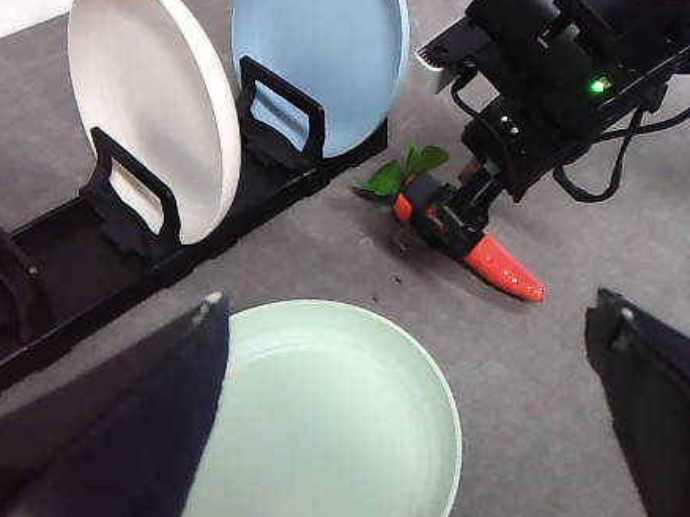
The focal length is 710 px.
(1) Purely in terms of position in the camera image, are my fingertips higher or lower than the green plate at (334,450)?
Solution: higher
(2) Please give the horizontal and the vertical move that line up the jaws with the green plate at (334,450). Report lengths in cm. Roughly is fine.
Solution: left 5 cm and down 24 cm
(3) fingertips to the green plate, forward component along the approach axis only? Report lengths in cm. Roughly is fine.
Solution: roughly 24 cm
